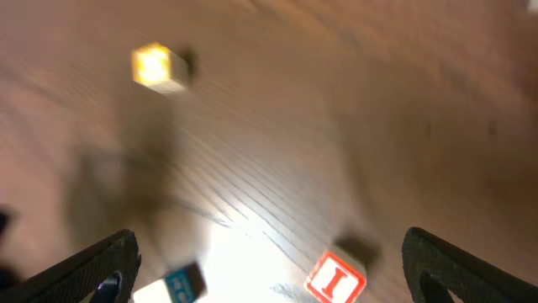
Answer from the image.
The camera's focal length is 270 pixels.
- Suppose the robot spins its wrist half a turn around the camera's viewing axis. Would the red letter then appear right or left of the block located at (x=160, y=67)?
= left
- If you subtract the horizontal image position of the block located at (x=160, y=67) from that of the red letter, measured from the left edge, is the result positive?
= yes
